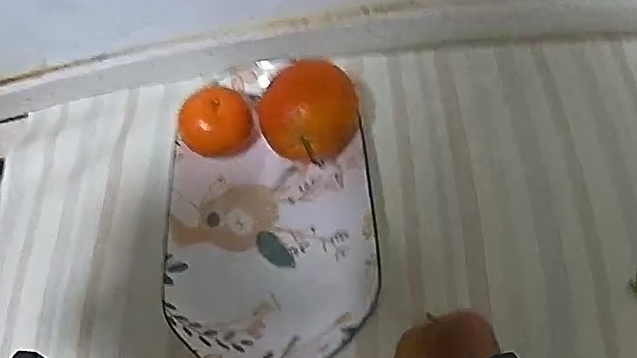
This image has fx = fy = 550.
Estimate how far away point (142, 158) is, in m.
0.493
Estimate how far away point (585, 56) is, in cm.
42.8
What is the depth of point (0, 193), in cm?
52.3
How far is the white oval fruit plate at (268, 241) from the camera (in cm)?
40.3
